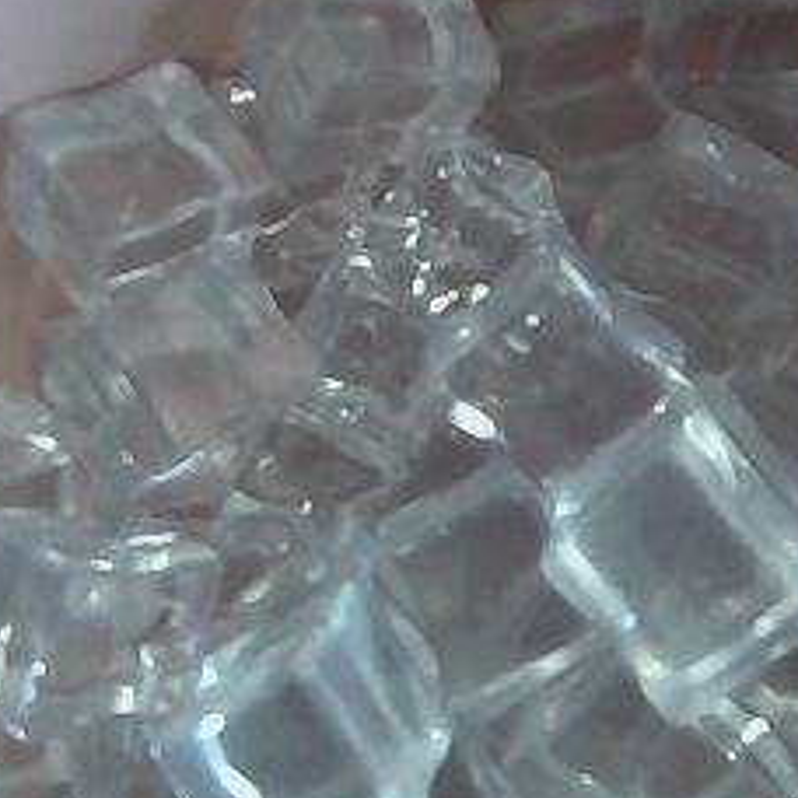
**As a diptych made by cutting this image in two, which panel shows the ice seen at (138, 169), right or left?**
left

**If this photo were flipped vertically, which side would the ice be on, right or left?**
left

